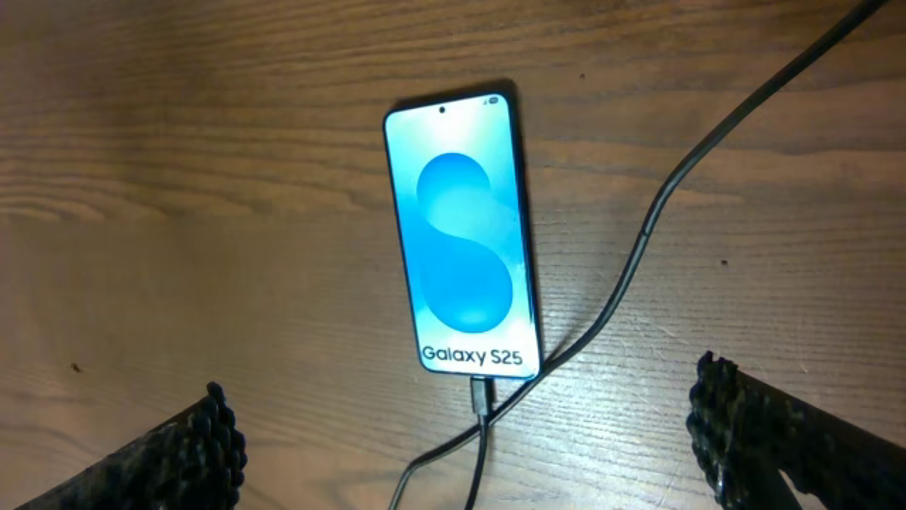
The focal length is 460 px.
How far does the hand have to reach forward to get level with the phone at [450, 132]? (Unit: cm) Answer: 17.5
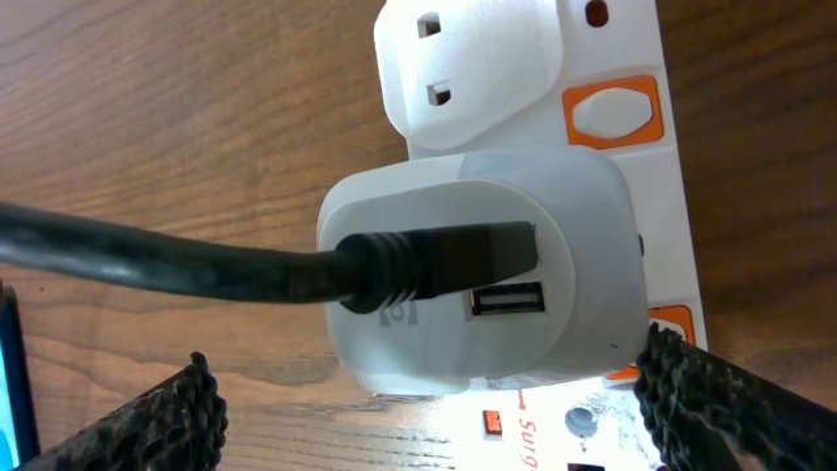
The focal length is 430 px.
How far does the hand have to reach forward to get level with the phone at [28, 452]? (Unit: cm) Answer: 10.9
